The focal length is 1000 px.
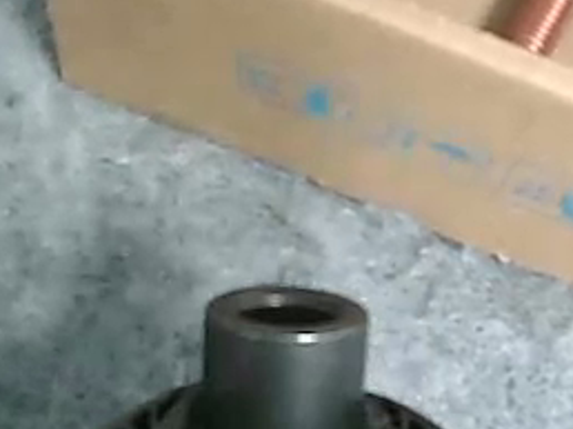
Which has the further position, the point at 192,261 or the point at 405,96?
the point at 192,261

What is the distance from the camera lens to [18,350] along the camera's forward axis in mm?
160

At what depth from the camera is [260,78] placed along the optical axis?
0.16m

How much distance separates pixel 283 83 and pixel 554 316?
0.209 ft

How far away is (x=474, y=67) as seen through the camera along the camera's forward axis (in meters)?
0.14

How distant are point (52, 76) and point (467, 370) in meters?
0.09

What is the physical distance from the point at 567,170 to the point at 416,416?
0.160 feet

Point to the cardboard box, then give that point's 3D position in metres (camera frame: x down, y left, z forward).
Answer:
(485, 150), at (-0.010, -0.030, 0.150)

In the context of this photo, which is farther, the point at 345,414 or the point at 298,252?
the point at 298,252

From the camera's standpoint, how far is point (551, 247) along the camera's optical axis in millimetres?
167

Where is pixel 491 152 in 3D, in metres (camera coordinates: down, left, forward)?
(-0.009, -0.031, 0.150)

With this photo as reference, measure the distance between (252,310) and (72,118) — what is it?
0.07 metres

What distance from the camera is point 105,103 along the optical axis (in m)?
0.18

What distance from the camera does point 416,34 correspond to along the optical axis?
0.439ft

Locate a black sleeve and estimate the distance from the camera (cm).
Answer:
(283, 361), 11.0 cm

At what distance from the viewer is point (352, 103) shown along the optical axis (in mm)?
152

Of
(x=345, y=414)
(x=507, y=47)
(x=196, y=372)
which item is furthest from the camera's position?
(x=196, y=372)

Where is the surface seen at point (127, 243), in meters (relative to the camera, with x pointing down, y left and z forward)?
(0.005, 0.027, 0.169)

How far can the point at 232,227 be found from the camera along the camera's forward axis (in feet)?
0.57
